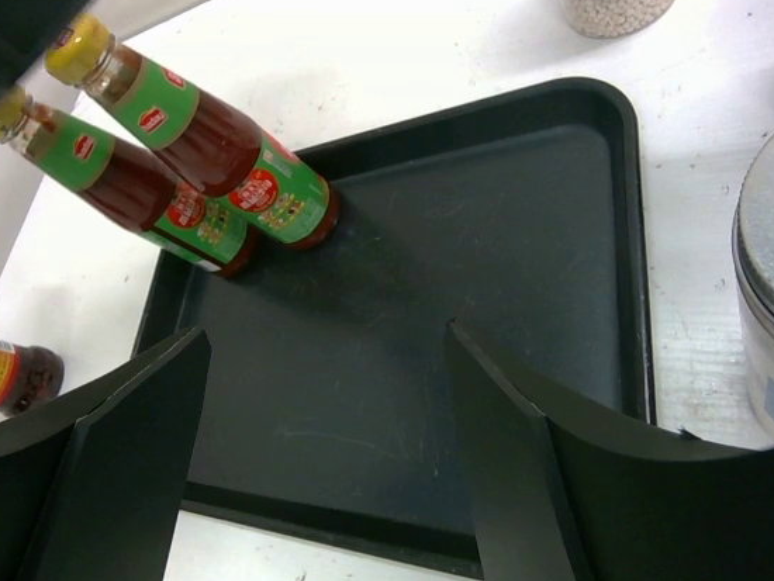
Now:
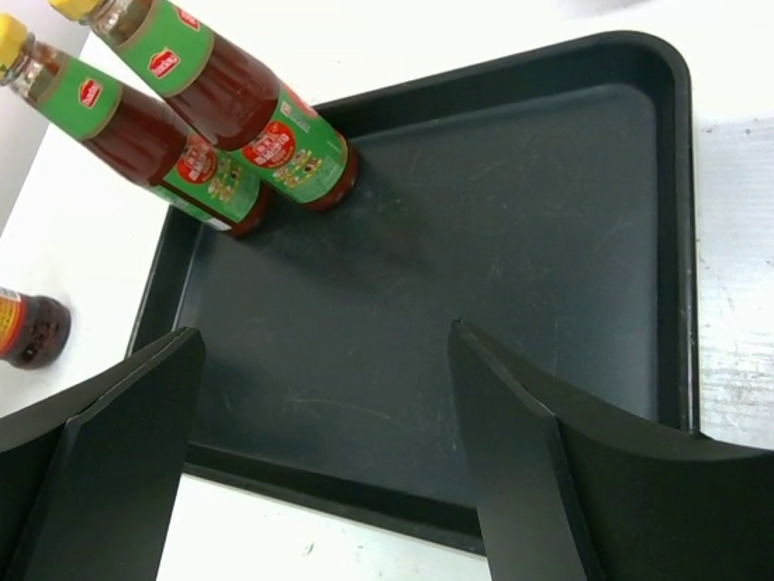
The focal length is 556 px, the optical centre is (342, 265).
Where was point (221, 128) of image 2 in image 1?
[208, 176]
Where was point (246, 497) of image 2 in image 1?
[240, 531]
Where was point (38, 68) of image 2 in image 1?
[36, 126]
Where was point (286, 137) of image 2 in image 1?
[269, 182]
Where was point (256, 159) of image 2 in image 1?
[242, 204]
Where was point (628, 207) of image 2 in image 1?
[588, 239]
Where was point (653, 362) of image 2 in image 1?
[617, 383]
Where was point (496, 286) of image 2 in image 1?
[470, 316]
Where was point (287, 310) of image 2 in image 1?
[276, 346]
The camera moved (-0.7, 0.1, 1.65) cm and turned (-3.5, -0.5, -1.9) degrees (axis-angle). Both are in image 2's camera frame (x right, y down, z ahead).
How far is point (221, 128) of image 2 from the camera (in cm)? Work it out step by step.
In image 1: (208, 176)
Lens distortion: small
Corrected for the turn = (208, 176) rotated by (3.5, 0.5, 1.9) degrees = (215, 137)
Disparity in y = 137 − 128 = 9 px, too small to triangulate
Depth by eye ≈ 28.6 cm
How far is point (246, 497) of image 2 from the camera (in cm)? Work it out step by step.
In image 1: (240, 531)
Lens distortion: small
Corrected for the turn = (240, 531) rotated by (3.5, 0.5, 1.9) degrees = (240, 487)
Disparity in y = 487 − 497 = -10 px
Pixels from centre = 487 − 265 = 222 px
Depth = (focal length × move down − pixels from centre × move ahead) ÷ disparity = (556 × 0.1 − 222 × 1.65) ÷ (-10) = (55.6 − 366.3) ÷ (-10) = -310.7 ÷ (-10) = 31.1 cm
